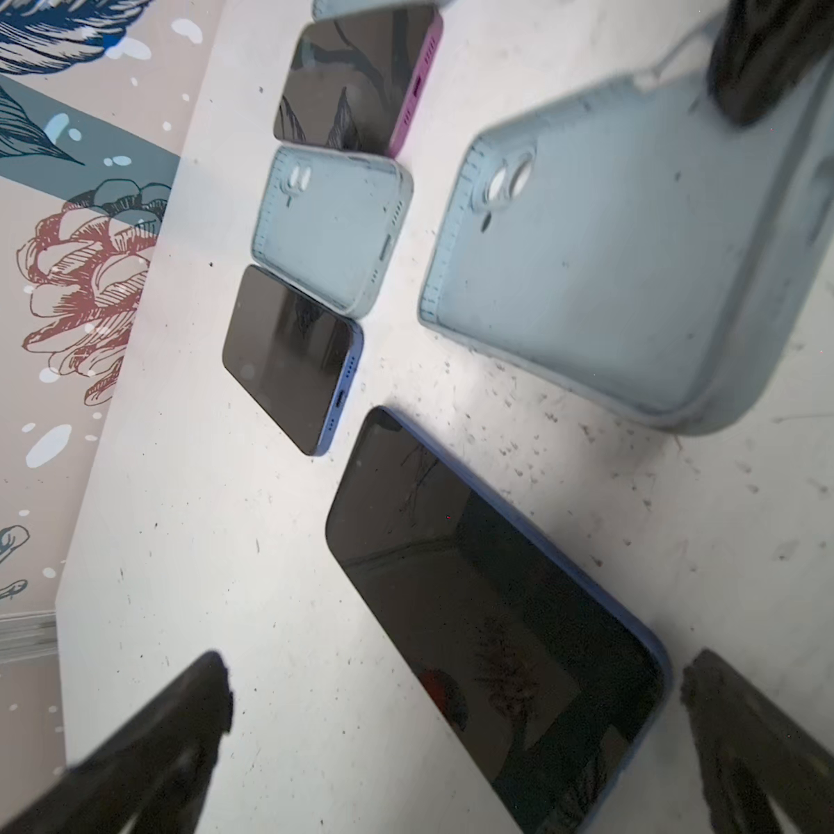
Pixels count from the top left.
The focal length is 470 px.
Prompt: In the gripper's frame of reference, is the phone case at pixel column 338, row 198 up or down from the jaws' axis, and how much? Use centimeters.
Response: Should be 6.7 cm up.

Prompt: Is the phone case at pixel column 338, row 198 sitting left or right of the fingertips?
Response: I'd say left.

Prompt: how far do I still have to push forward to be even with the phone case at pixel column 338, row 198
Use centimeters.
Response: The phone case at pixel column 338, row 198: 23.0 cm.

